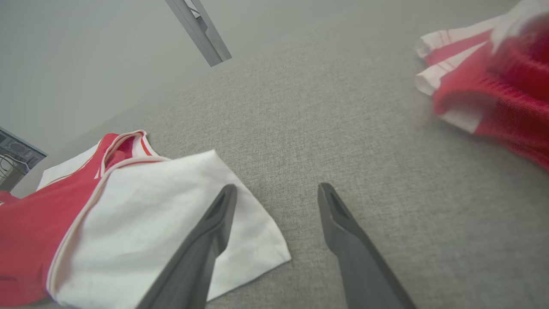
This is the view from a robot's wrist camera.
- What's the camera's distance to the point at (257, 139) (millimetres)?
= 163
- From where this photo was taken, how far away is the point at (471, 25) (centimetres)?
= 15
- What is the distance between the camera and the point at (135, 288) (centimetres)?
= 11
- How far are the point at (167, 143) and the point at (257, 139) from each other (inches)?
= 4
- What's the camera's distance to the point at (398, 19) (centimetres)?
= 19
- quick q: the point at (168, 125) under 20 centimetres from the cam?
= no
